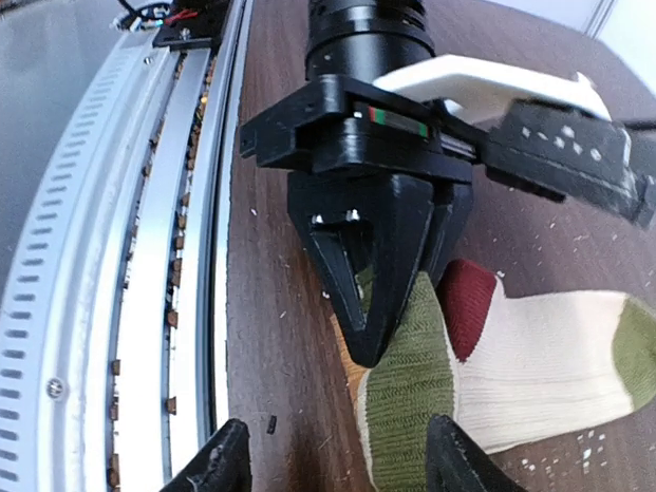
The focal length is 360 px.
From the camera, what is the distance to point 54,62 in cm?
27.6

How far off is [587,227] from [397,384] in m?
0.209

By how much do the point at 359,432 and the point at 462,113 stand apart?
138 mm

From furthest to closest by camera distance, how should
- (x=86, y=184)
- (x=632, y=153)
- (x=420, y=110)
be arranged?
(x=86, y=184)
(x=420, y=110)
(x=632, y=153)

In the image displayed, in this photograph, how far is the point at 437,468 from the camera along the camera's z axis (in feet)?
0.270

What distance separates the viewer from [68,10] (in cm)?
35.8

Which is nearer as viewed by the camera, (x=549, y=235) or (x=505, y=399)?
(x=505, y=399)

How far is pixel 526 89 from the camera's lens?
3.08 inches

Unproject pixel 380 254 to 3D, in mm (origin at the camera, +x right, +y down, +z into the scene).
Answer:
(18, 3, 125)

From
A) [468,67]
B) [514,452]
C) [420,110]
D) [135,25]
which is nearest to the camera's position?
[468,67]

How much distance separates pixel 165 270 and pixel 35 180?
0.138 metres

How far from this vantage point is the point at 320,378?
156 mm

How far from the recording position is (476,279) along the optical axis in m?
0.158

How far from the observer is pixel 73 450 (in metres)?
0.119

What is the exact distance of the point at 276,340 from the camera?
0.164 m

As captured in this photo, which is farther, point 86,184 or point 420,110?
point 86,184

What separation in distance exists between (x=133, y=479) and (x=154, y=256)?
115mm

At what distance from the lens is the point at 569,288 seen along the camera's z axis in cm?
19.4

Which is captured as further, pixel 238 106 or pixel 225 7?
pixel 225 7

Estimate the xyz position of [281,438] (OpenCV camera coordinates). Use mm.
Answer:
(-21, 84, 140)

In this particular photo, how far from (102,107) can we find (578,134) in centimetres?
30.8

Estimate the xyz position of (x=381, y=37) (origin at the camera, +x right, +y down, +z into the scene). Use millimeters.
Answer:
(21, -82, 123)

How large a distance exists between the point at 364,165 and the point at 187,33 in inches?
11.76
